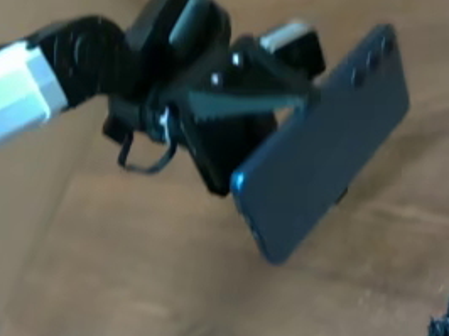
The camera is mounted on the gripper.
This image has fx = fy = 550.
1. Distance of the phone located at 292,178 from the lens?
About 32.9 cm from the camera.
